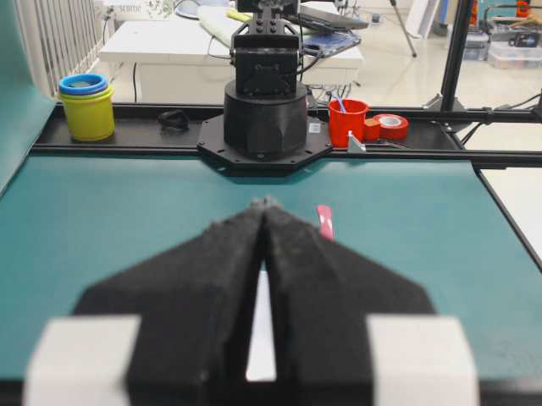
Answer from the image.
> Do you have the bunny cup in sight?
no
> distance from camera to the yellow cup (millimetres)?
The yellow cup sits 824 mm from the camera.
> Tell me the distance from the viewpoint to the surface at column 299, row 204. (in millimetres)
Looking through the camera, the surface at column 299, row 204 is about 711 mm away.
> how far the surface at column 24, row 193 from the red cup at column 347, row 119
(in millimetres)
The real-world distance between the surface at column 24, row 193 and the red cup at column 347, row 119 is approximately 481 mm.
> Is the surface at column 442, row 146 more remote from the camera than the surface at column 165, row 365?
yes
